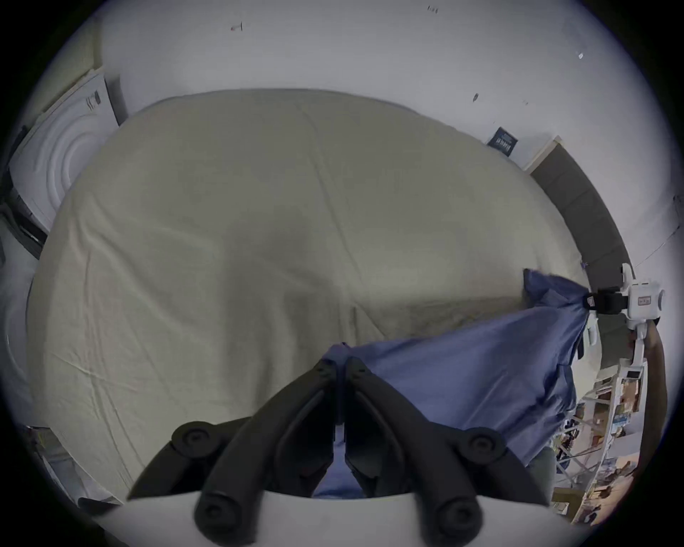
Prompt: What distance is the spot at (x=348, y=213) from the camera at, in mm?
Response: 276

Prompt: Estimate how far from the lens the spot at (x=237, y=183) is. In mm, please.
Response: 260

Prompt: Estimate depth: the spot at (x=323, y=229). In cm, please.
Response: 25.6

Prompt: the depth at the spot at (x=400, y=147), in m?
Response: 0.403

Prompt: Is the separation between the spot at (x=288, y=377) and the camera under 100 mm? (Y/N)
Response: N

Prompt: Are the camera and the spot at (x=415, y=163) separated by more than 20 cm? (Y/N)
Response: Y

